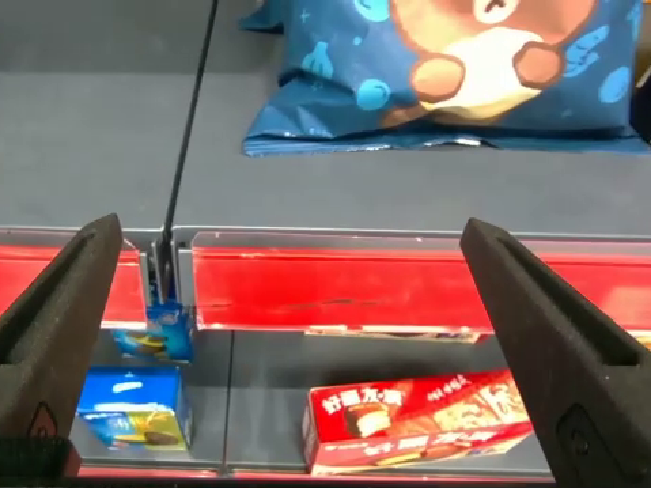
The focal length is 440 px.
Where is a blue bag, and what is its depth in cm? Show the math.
Pixel: (415, 74)
Opposite edges: (281, 77), (633, 74)
Span in pixels = sqrt((633 - 281)**2 + (77 - 74)**2) = 352 px
Physical span ~ 16.5 cm
Distance = focal length * physical span / span in pixels = 440 * 16.5 / 352 = 20.6 cm
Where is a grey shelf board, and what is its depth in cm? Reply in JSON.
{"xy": [10, 102], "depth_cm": 26.4}
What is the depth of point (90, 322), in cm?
10.0
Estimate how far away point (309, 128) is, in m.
0.224
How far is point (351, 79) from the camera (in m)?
0.200
